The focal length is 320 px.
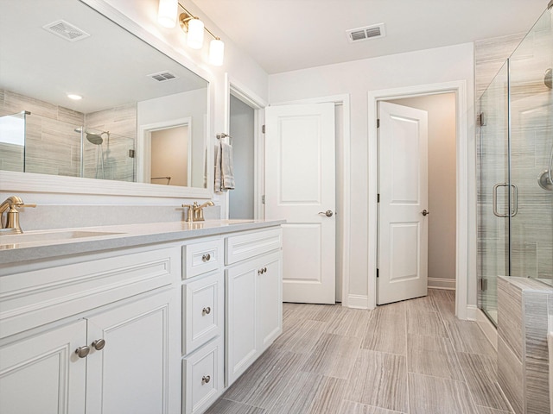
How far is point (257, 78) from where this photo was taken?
3.23m

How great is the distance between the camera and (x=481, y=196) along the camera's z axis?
8.95ft

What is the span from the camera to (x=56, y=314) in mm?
791

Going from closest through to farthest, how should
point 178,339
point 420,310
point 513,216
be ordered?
point 178,339 → point 513,216 → point 420,310

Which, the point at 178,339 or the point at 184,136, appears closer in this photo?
the point at 178,339

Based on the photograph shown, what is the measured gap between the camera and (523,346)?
144cm

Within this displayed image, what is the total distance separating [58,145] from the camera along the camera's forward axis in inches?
53.5

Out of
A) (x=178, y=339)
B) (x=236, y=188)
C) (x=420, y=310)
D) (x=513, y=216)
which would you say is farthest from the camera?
(x=236, y=188)

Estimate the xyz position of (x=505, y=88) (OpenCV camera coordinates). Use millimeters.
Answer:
(1570, -813, 2221)

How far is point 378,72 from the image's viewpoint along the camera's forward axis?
309 cm

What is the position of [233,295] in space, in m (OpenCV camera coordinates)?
(-0.21, 0.43, 1.57)

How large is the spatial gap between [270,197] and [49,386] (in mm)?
2670

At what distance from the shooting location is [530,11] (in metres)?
2.36

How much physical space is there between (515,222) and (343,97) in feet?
6.02

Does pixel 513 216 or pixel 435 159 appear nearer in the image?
pixel 513 216

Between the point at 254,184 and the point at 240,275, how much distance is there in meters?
1.94

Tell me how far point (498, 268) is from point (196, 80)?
252 centimetres

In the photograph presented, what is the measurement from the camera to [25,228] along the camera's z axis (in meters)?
1.21

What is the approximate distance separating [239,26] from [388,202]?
207cm

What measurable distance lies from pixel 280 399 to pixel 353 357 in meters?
0.66

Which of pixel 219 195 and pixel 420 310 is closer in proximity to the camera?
pixel 219 195

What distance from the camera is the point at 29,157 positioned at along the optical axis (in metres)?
1.26

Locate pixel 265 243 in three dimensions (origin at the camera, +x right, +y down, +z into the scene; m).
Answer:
(-0.07, 0.22, 1.95)
